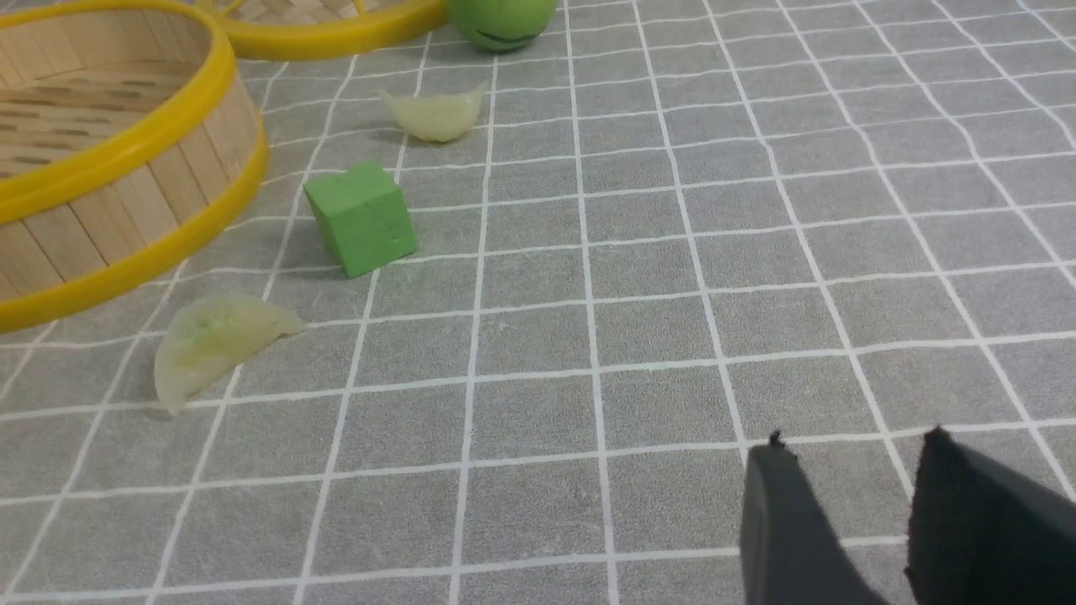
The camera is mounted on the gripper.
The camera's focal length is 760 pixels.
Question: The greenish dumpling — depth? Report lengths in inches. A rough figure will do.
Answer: Maybe 12 inches.

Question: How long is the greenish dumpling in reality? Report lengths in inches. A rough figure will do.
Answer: Looks like 2 inches.

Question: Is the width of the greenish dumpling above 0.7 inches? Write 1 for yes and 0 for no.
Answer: 1

